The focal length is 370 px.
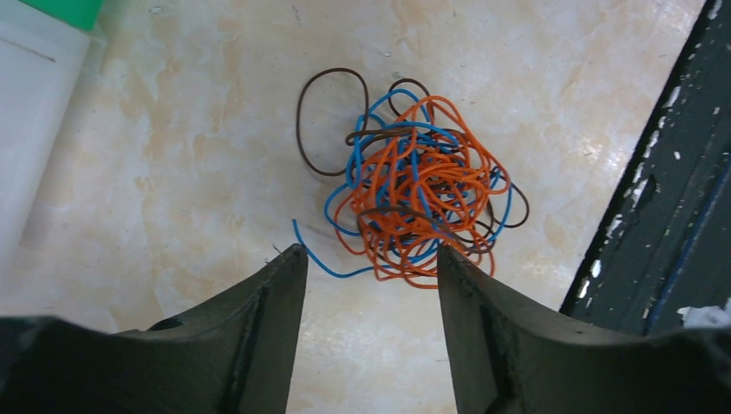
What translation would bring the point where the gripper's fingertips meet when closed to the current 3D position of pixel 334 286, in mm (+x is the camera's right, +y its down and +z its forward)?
(-22, 28, 72)

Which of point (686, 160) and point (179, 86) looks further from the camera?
point (686, 160)

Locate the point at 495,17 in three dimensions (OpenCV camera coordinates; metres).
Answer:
(0.073, -0.111, 0.217)

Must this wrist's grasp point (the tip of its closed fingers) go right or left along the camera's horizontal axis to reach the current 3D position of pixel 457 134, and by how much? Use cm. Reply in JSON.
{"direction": "right", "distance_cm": 4.1}

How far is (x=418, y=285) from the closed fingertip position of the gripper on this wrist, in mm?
84

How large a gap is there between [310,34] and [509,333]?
18.4cm

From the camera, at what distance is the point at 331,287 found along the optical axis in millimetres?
221

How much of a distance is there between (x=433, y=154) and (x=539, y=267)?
134 mm

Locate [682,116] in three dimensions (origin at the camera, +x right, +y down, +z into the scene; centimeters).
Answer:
(20.9, -6.1, 24.8)

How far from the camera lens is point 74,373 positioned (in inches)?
1.52

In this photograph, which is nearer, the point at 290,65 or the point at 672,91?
the point at 290,65

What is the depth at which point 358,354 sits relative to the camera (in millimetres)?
230

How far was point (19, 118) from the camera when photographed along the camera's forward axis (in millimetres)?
149

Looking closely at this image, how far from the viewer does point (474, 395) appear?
0.309 ft

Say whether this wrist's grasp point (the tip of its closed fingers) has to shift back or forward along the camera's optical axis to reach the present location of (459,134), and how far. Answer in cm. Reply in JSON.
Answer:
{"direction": "forward", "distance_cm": 3.2}

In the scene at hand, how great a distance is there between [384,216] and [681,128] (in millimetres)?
231

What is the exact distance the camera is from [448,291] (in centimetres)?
12.6

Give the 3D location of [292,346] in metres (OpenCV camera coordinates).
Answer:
(-0.026, 0.045, 0.121)

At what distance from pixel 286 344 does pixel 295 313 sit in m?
0.012

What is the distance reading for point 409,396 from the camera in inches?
9.48

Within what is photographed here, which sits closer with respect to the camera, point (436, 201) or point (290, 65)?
point (436, 201)

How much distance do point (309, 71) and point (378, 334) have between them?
6.30 inches

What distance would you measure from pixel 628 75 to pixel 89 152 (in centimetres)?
32.0

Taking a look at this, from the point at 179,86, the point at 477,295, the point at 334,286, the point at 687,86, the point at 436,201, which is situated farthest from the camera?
the point at 687,86

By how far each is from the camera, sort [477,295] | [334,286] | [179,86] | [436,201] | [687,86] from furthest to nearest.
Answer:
1. [687,86]
2. [334,286]
3. [179,86]
4. [436,201]
5. [477,295]

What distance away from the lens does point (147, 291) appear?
0.662 ft

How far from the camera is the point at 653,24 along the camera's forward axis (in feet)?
0.777
